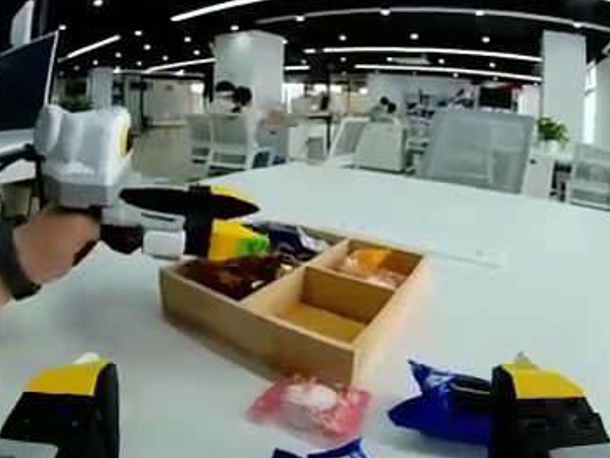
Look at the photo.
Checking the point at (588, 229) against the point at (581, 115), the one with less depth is the point at (588, 229).
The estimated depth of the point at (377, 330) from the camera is 0.267 metres.
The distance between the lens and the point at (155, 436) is 0.197 metres.
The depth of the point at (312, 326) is 0.330 metres.
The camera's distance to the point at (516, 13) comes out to 3.664 metres.
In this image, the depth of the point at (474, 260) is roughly 0.495 metres.
